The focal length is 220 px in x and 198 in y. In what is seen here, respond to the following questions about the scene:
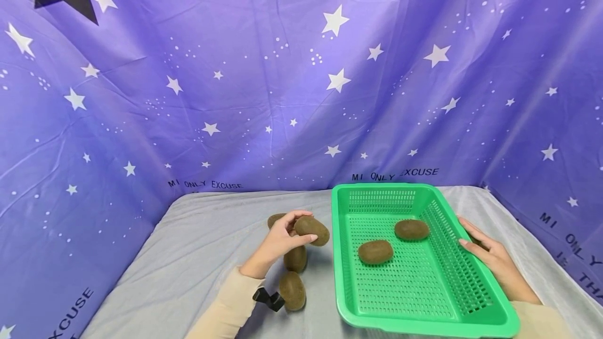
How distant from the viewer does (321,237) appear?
16.76 inches

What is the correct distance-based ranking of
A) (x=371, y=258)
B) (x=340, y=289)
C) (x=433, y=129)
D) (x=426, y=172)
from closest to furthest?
1. (x=340, y=289)
2. (x=371, y=258)
3. (x=433, y=129)
4. (x=426, y=172)

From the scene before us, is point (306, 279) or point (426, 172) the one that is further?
point (426, 172)

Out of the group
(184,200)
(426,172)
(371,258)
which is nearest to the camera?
(371,258)

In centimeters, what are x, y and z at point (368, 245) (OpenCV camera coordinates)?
(16.0, 19.4, 50.3)

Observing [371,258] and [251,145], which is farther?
[251,145]

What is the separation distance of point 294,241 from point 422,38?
524 mm

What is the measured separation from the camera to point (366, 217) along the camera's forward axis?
0.618 m

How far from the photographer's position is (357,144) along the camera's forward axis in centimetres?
61.8

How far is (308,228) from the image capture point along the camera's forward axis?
43.1cm

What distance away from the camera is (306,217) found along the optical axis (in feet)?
1.451

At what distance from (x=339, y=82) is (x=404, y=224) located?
1.318 ft

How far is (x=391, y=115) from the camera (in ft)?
1.851

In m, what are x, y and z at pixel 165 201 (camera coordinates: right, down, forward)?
(-0.457, 0.120, 0.753)

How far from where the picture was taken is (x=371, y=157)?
2.114 feet

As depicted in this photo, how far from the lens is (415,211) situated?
592 millimetres

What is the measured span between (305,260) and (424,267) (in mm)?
268

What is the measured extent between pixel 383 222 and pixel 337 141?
27.5 cm

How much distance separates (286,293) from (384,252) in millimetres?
230

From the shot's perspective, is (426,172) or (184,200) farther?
(184,200)

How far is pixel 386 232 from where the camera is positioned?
573mm

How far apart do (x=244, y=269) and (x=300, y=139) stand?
1.123 ft

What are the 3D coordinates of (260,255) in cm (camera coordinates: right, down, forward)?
(-6.9, 17.4, 40.0)
